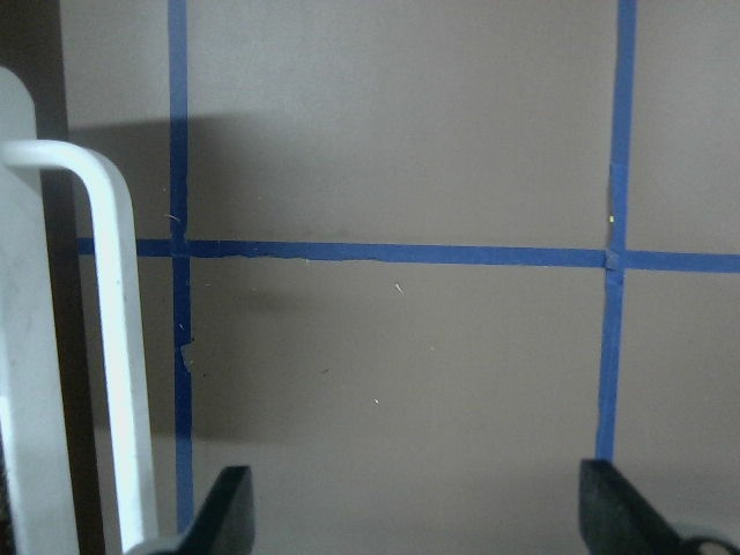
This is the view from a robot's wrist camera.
1. How far should you strafe to line up with the white bar handle seen at (104, 182)?
Options: 9.3 centimeters to the left | 9.3 centimeters to the right
9.3 centimeters to the left
2. How much approach distance remains between the fingertips and the white bar handle seen at (104, 182)?
1.1 centimeters.
3. My hand camera: how far up or down to the white bar handle seen at (104, 182) from my aim?
Options: 8.7 centimeters up | 8.7 centimeters down
8.7 centimeters up
